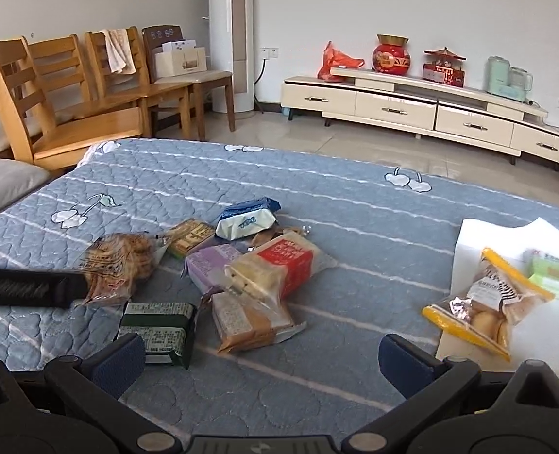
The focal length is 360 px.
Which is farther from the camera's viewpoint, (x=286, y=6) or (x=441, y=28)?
(x=286, y=6)

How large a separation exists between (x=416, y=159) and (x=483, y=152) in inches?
25.12

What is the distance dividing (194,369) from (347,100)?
2.46 meters

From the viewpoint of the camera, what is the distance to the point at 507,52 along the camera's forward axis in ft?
6.21

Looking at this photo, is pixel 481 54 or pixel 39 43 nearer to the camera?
pixel 39 43

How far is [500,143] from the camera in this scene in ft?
6.70

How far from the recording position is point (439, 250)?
0.33 metres

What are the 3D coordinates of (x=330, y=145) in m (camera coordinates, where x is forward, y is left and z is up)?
(2.216, -0.318, 0.510)

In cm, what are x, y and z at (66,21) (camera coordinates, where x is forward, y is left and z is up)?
(151.9, 116.7, 117.7)

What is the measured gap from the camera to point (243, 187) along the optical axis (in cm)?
45.4

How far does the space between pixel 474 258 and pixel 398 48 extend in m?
2.37

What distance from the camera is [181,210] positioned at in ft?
1.31

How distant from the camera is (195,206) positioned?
1.348 ft

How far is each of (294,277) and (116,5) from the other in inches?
90.86

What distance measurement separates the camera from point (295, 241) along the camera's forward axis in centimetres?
27.6

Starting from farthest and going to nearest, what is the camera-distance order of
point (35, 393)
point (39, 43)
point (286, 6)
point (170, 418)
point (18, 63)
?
point (286, 6), point (39, 43), point (18, 63), point (170, 418), point (35, 393)

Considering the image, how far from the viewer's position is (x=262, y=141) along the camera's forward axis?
88.99 inches

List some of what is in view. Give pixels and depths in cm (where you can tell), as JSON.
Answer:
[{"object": "yellow-edged biscuit bag", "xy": [486, 304], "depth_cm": 22.0}, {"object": "TV cabinet", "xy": [430, 110], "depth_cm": 217.7}, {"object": "red-and-clear cake pack", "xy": [279, 265]}, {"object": "green cracker pack", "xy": [551, 273], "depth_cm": 27.0}, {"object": "purple pack", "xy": [214, 260], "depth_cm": 28.2}, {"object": "blue-white pack", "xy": [248, 219], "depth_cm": 33.3}]
